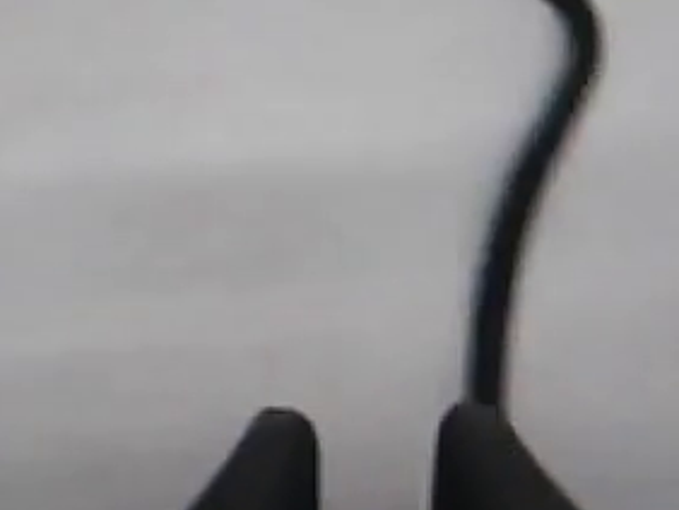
Checking: how far is the point at 282,184 from my camera right now (cm)?
25.4 centimetres
Checking: how far is the point at 222,289 from my camera right now (cm)?
25.4 centimetres
Checking: how far is the point at 514,15 from my camera right now (cm)?
25.5 centimetres
Checking: how far is the point at 244,20 from my camera right now (cm)?
25.0 centimetres
Checking: how far is the point at 535,121 from my camera right now (cm)?
25.7 centimetres
Checking: how far is the point at 574,78 from my camera right now (cm)?
25.6 centimetres
How far from the camera would you say the point at 528,42 is (cm)?
25.6 centimetres
What distance is there between the point at 244,20 and the point at 535,121 (cm)?
6.7 centimetres
